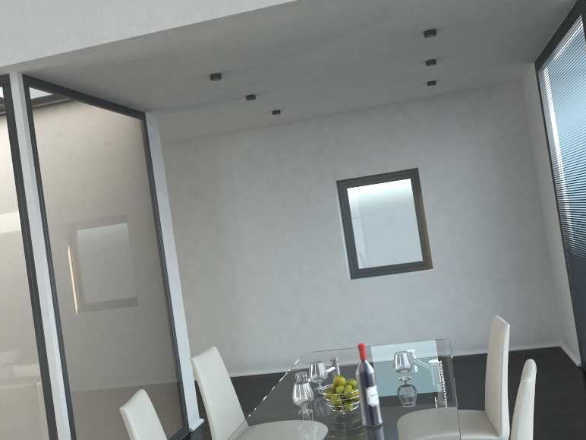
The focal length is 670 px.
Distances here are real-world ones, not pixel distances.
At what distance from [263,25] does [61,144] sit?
1551 mm

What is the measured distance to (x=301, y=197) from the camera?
24.2ft

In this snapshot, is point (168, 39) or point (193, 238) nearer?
point (168, 39)

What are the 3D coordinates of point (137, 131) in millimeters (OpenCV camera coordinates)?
(-1270, -727, 5463)

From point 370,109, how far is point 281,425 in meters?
4.86

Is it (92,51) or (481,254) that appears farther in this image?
(481,254)

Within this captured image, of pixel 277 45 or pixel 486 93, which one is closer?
pixel 277 45

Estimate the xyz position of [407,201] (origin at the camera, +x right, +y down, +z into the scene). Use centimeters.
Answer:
(125, -20, 736)

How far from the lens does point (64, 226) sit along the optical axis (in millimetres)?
4175

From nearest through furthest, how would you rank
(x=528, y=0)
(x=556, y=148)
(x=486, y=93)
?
(x=528, y=0) → (x=556, y=148) → (x=486, y=93)

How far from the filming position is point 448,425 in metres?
2.60

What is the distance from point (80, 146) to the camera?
4520 millimetres

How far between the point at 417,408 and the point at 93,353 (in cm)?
231

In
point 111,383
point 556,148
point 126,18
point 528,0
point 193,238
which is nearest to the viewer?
point 126,18

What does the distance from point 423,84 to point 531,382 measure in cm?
443

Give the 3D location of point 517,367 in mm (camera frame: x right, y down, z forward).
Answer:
(2053, 1348, 6250)

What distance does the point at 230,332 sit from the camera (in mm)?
7578

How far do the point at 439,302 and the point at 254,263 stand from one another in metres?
2.03

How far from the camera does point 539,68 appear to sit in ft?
19.0

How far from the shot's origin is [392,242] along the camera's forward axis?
740 centimetres

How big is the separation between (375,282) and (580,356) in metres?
2.12

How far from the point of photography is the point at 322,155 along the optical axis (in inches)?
288

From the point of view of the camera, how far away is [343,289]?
24.0 feet
